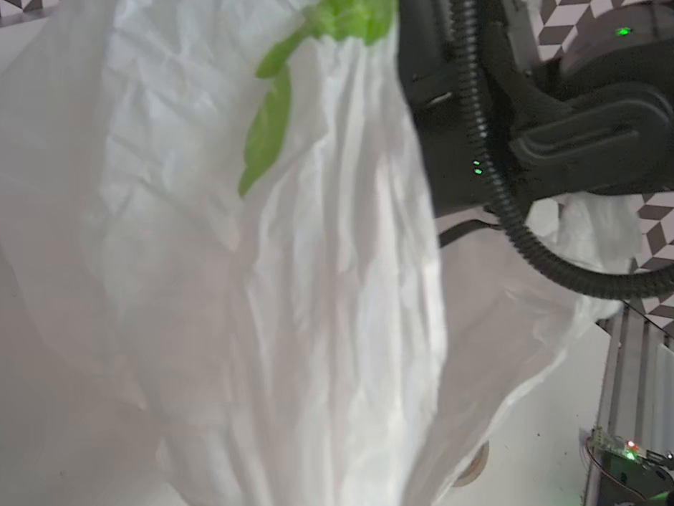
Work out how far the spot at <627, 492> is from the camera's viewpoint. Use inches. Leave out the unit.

17

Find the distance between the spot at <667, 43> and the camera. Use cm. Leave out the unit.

18

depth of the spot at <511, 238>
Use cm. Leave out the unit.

21

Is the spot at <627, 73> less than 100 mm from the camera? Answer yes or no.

No

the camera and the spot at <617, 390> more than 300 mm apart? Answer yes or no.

Yes

